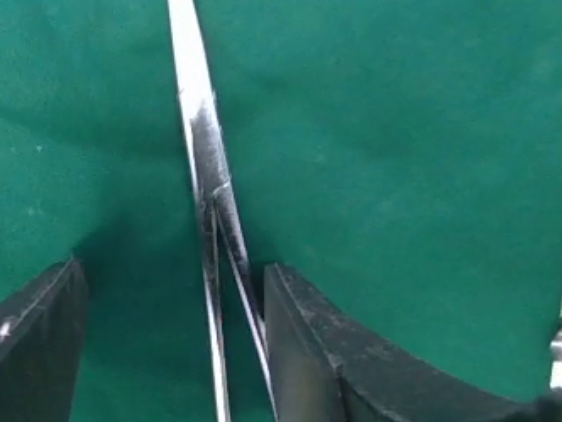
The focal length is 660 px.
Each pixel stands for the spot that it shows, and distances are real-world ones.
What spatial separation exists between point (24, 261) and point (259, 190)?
55 millimetres

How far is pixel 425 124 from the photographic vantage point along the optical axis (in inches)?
5.76

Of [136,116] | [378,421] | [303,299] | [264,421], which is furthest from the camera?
[264,421]

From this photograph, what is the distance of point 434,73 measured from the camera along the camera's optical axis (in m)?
0.14

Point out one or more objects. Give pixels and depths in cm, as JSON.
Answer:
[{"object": "forceps", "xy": [197, 126], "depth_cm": 14.0}]

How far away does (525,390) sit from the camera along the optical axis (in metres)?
0.17

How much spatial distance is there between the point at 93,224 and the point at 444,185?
0.254ft

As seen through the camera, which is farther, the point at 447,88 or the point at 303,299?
the point at 447,88

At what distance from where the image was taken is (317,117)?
0.14 m

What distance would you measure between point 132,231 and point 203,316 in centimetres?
2.6

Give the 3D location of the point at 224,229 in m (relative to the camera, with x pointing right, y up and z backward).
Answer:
(-0.013, -0.004, -0.146)

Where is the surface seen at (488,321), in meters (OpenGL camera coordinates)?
(0.048, -0.025, -0.161)

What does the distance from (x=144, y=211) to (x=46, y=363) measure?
4.5cm

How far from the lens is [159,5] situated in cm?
13.3

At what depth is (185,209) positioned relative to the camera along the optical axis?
14.4 cm

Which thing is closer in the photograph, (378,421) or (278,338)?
(378,421)

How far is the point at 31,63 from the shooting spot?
13.2 centimetres

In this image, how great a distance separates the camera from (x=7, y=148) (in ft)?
0.45
